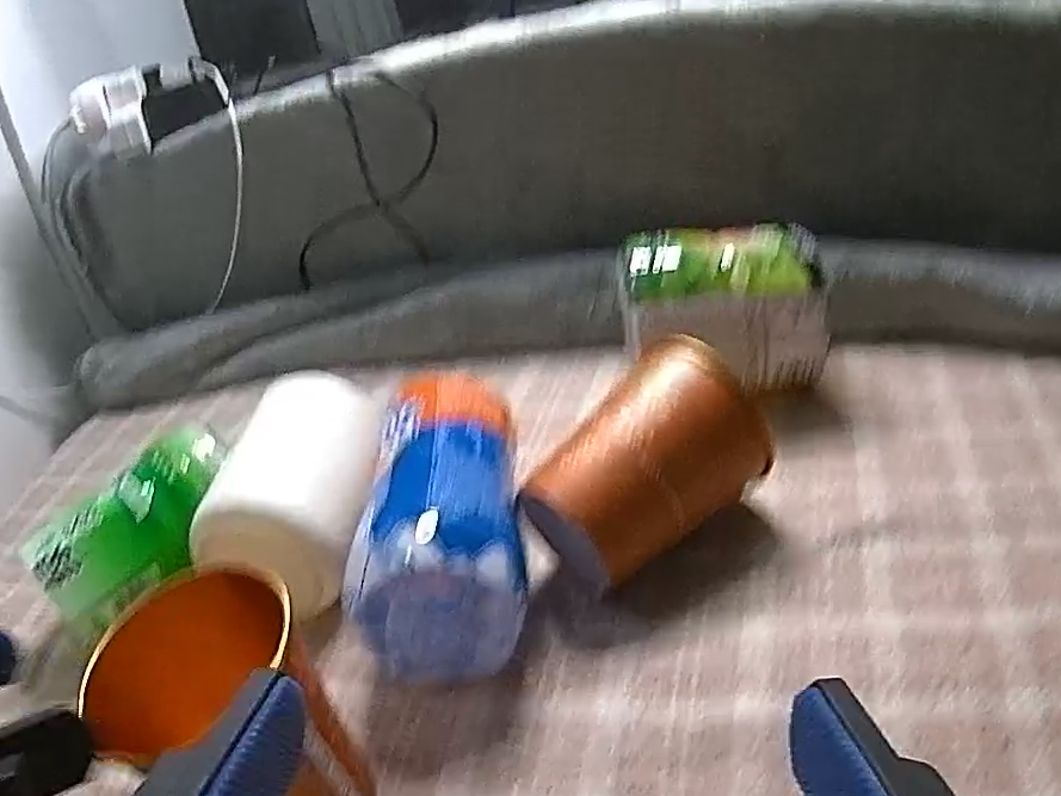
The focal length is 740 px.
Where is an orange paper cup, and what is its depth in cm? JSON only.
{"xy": [671, 449], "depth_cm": 26.7}
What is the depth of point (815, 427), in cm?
34.2
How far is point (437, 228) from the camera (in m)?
0.472
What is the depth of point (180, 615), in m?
0.211
